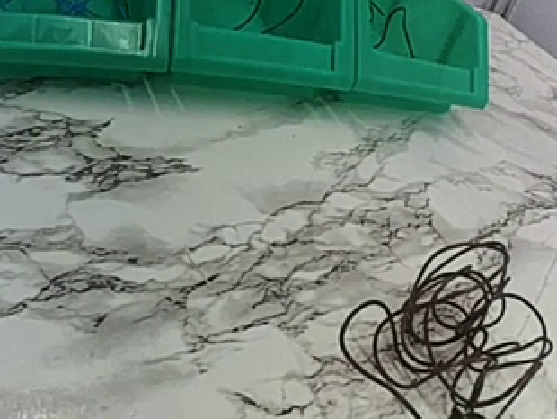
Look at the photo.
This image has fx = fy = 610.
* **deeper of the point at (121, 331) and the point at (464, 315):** the point at (464, 315)
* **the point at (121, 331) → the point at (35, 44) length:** 167 millimetres
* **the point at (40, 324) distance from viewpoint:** 213 millimetres
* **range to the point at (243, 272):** 268 millimetres
